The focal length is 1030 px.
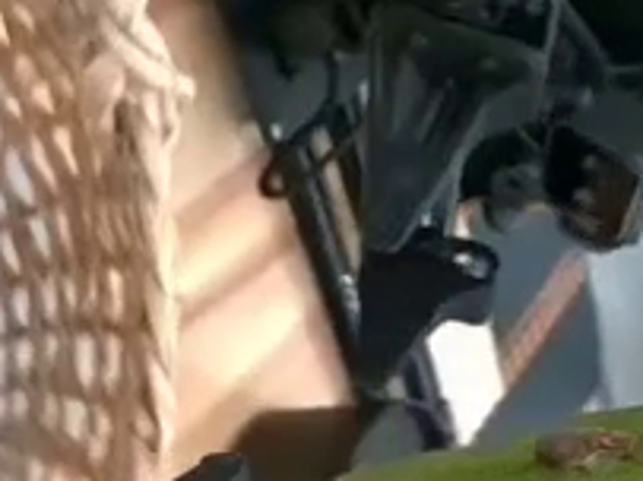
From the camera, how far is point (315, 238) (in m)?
0.660

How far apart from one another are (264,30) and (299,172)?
0.280 feet

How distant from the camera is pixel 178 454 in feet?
1.930

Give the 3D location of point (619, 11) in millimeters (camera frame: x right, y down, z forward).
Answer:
(124, -96, 420)

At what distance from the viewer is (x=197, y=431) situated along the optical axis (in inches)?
23.57

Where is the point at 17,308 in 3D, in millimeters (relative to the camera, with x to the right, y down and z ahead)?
(-118, 28, 436)

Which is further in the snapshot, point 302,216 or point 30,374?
point 302,216

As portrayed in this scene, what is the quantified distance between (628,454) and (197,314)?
20.15 inches

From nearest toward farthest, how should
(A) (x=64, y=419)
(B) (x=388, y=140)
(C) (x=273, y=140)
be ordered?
(B) (x=388, y=140), (A) (x=64, y=419), (C) (x=273, y=140)

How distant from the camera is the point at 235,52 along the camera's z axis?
0.585 m

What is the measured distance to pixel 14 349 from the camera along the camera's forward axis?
0.437m

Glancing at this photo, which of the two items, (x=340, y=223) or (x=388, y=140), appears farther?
(x=340, y=223)

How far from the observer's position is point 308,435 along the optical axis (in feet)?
1.963

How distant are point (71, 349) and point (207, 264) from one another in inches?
7.78

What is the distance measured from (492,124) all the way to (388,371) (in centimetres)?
10.6

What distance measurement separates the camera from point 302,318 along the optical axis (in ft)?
2.193

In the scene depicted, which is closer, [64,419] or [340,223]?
[64,419]

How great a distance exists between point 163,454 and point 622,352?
351.6 cm

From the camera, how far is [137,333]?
268 mm

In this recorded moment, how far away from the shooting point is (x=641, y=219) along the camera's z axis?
1.330 feet

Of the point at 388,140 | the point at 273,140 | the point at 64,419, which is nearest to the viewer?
the point at 388,140

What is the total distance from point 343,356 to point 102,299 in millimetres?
340

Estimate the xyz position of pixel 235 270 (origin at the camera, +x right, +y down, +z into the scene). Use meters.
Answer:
(-0.046, 0.019, 0.617)
